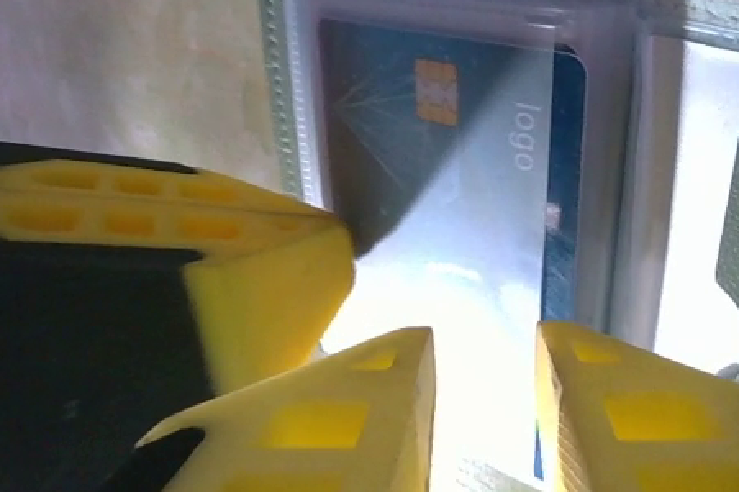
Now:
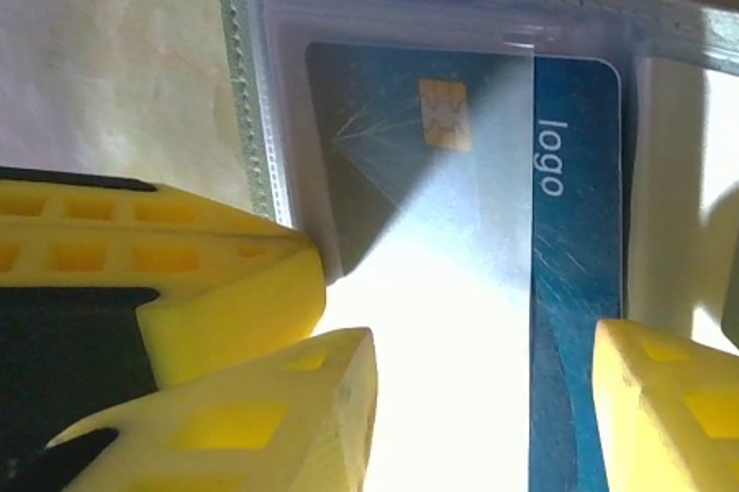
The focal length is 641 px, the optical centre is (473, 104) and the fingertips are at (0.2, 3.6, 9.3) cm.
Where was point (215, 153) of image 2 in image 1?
[241, 142]
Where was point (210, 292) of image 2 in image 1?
[250, 256]
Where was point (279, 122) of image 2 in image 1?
[312, 104]
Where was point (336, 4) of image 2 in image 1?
out of view
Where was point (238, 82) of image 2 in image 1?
[271, 68]
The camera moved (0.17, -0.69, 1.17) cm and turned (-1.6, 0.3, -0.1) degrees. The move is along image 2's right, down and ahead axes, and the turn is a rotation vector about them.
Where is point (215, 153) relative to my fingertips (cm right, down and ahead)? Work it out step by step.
Same point in image 1: (241, 142)
Lens distortion: small
With the camera's turn undone = (241, 142) rotated by (1.6, -0.3, 0.1) degrees = (237, 124)
Shift in y = 124 − 153 = -29 px
Pixels from centre = 124 − 104 = 20 px
Depth = (focal length × move down − pixels from centre × move ahead) ÷ shift = (641 × (-0.69) − 20 × 1.17) ÷ (-29) = (-442.29 − 23.4) ÷ (-29) = -465.69 ÷ (-29) = 16.1 cm
Right of the camera = (x − centre x) × depth ÷ focal length = (215 − 473) × 16.1 ÷ 641 = -6.5 cm
Down from the camera = (y − centre y) × depth ÷ focal length = (153 − 104) × 16.1 ÷ 641 = 1.2 cm
Offset = (right, down, depth) − fingertips = (-6.5, 1.2, 16.1) − (0.2, 3.6, 9.3) = (-6.7, -2.4, 6.8) cm
Between the fingers? no
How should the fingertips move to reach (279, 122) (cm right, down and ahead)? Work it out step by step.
Same point in image 1: (312, 104)
Lens distortion: small
With the camera's turn undone = (312, 104) rotated by (1.6, -0.3, 0.1) degrees = (308, 86)
Shift in y = 86 − 122 = -36 px
Pixels from centre = 86 − 104 = -18 px
Depth = (focal length × move down − pixels from centre × move ahead) ÷ shift = (641 × (-0.69) − (-18) × 1.17) ÷ (-36) = (-442.29 − (-21.06)) ÷ (-36) = -421.23 ÷ (-36) = 11.7 cm
Right of the camera = (x − centre x) × depth ÷ focal length = (279 − 473) × 11.7 ÷ 641 = -3.5 cm
Down from the camera = (y − centre y) × depth ÷ focal length = (122 − 104) × 11.7 ÷ 641 = 0.3 cm
Offset = (right, down, depth) − fingertips = (-3.5, 0.3, 11.7) − (0.2, 3.6, 9.3) = (-3.7, -3.3, 2.4) cm
Between the fingers? no
